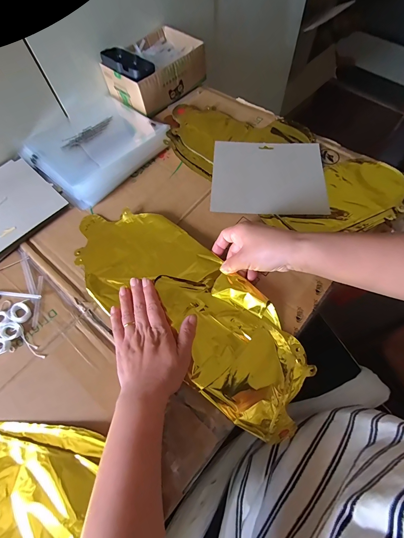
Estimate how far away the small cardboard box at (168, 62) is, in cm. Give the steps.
Edge pixels: (111, 95), (203, 42)
Actual size ≈ 22.5 cm
Size in pixels = √((203 - 111)² + (95 - 42)²) = 106 px
Focal length ≈ 260 px
Depth = focal length · actual size / size in pixels = 260 · 22.5 / 106 = 55.2 cm
